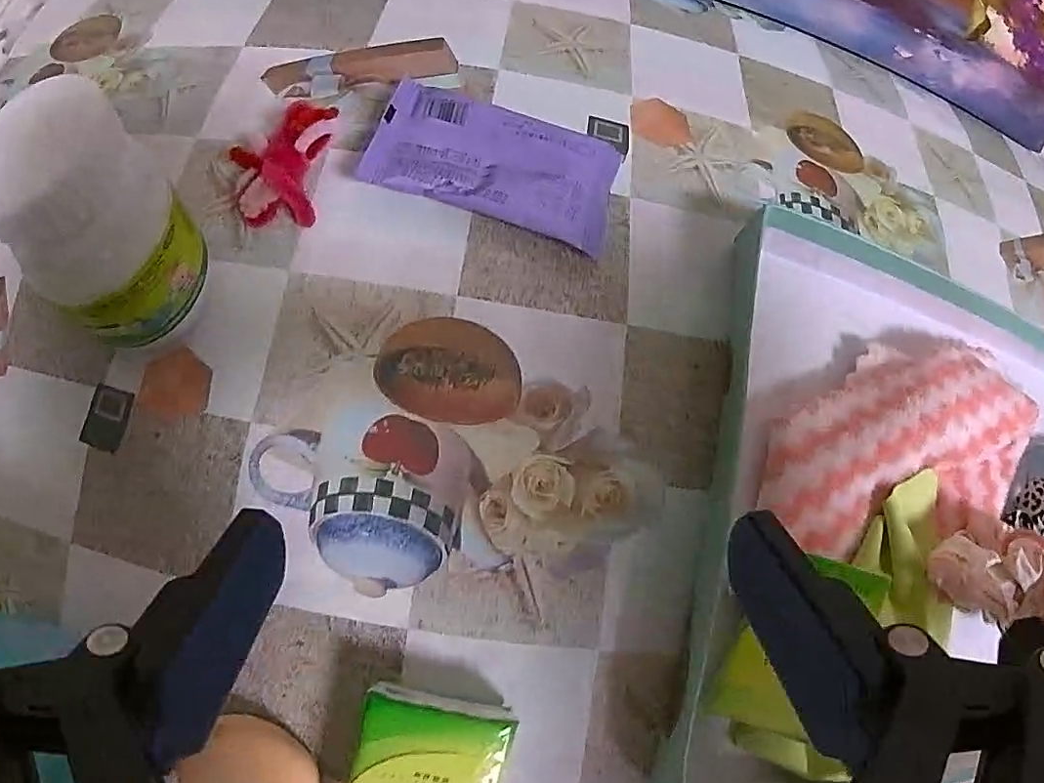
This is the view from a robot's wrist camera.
<question>Picture-wise, does getting the beige sponge to the green label require moving it down or up?</question>
<answer>up</answer>
<question>To get the purple packet over to the beige sponge, would it have to go right or left in the image?</question>
<answer>left</answer>
<question>With the tray @ (740, 367) as reference, answer right or left: where is the red hair clip in the image?</question>
<answer>left</answer>
<question>hey, quick one: if someone slid the beige sponge over to the purple packet, would it be getting closer to the camera or farther from it?</question>
<answer>farther</answer>
<question>To get to the green label, must the purple packet move right or left in the picture?</question>
<answer>left</answer>
<question>Up or down in the image: which way must the green label move to reach the red hair clip?</question>
<answer>up</answer>
